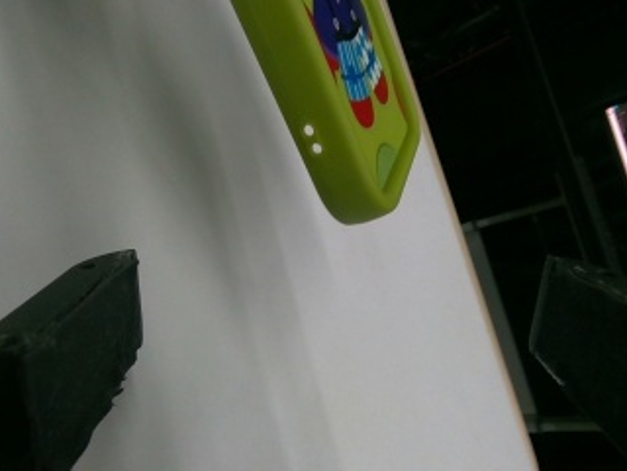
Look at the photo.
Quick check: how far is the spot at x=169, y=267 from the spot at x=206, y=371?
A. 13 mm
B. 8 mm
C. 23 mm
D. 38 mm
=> D
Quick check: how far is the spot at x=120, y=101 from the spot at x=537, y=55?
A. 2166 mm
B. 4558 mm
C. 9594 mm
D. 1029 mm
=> D
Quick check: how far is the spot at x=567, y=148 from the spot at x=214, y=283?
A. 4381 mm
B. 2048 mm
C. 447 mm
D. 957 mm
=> D
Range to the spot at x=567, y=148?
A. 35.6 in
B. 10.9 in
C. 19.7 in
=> A
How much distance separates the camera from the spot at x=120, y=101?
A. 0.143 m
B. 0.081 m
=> A
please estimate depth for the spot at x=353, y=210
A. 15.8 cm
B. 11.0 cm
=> B
